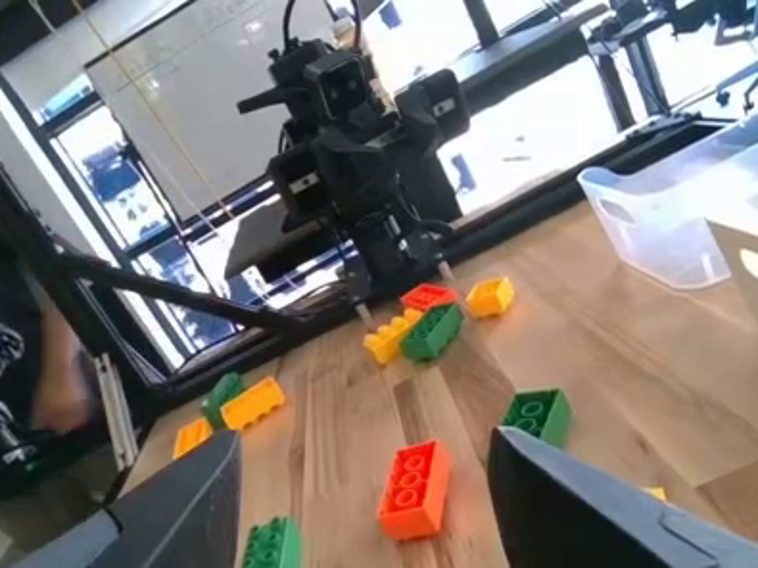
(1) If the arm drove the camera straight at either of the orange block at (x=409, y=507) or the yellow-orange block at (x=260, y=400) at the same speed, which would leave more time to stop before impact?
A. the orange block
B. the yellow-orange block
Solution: B
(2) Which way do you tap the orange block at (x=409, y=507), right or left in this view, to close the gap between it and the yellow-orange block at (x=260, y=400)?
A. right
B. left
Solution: B
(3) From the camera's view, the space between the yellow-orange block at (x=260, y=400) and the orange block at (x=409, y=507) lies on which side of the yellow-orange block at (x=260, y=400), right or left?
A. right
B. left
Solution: A
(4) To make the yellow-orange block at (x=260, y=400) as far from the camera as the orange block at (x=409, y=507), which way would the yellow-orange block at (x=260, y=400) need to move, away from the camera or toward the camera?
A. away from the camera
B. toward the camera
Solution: B
